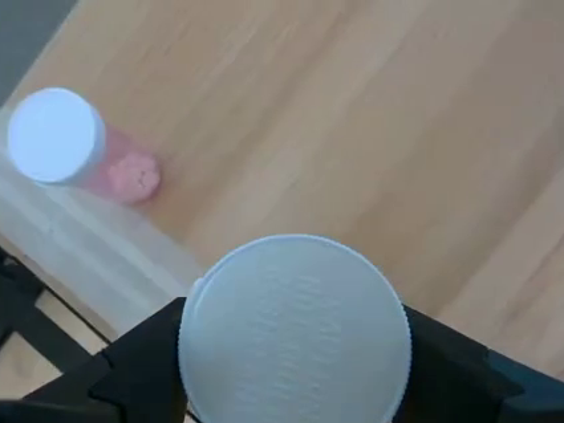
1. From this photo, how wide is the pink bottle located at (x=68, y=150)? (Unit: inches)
Approx. 0.8 in.
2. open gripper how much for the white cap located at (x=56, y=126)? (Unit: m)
Approx. 0.027 m.
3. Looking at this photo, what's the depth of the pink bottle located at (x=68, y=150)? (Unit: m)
Approx. 0.115 m.
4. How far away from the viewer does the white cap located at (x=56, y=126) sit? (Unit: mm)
Approx. 116 mm.
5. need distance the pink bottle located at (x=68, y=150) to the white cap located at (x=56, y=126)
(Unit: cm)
Approx. 0.8 cm.
